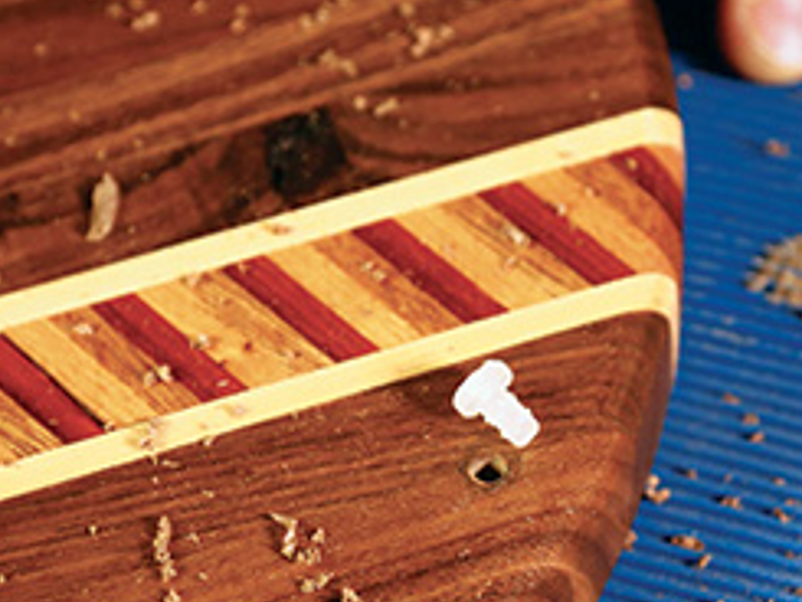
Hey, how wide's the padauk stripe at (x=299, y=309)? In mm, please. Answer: 4
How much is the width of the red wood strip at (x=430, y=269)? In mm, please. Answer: 4
